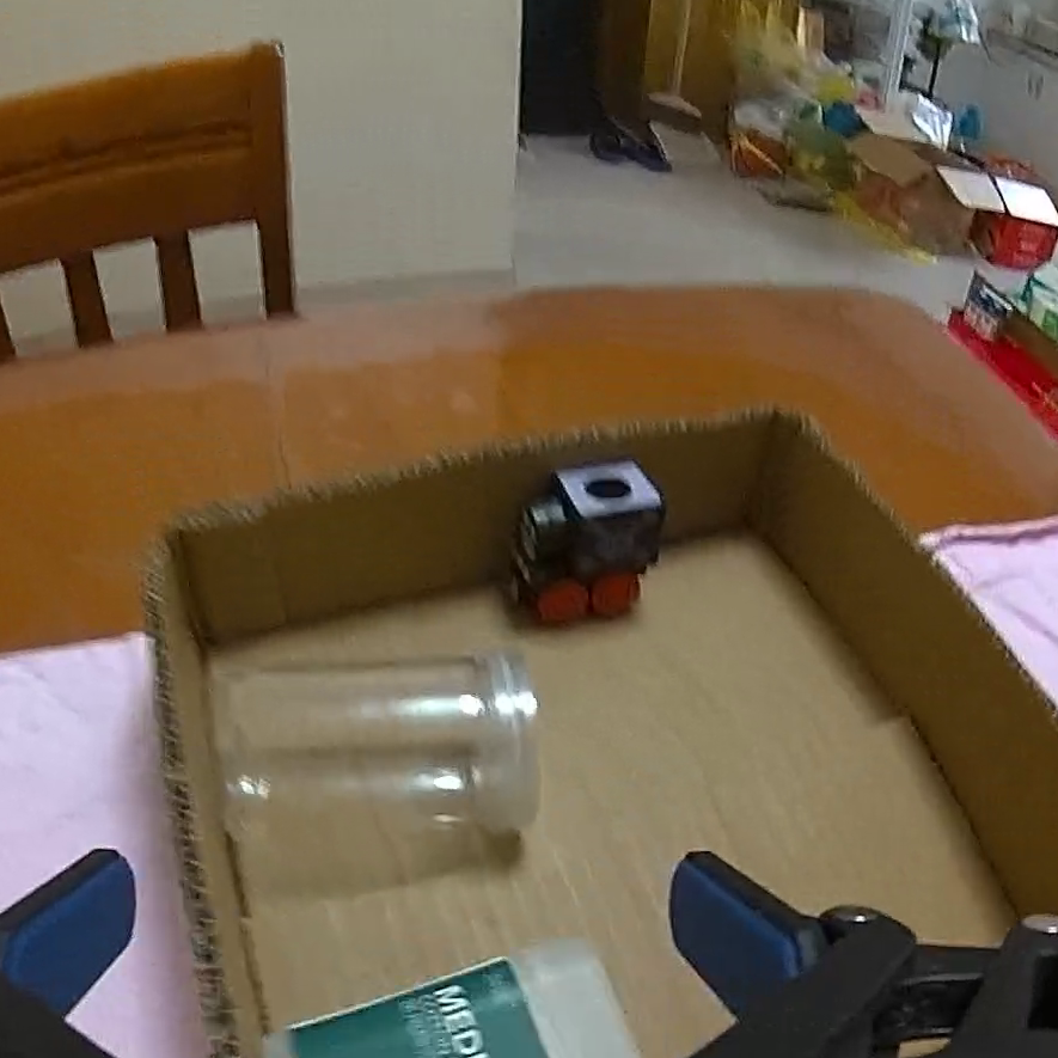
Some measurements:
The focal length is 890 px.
Ranking the cardboard box located at (1013, 685) and the black toy truck located at (588, 548) by distance from the camera, which comes out farther?
A. the black toy truck
B. the cardboard box

A

How wide do my fingers need to spread to hold the black toy truck located at (588, 548)?
A. 11.6 cm
B. 5.5 cm

B

Not the pixel distance, the real one: how far is the cotton swab tub located at (374, 744) from the black toy truck located at (588, 548)?
A. 2.6 cm
B. 1.3 cm
C. 11.1 cm
D. 5.4 cm

C

What's the distance from my viewpoint to the cotton swab tub located at (374, 744)?
A. 40.4 cm
B. 25.0 cm

B

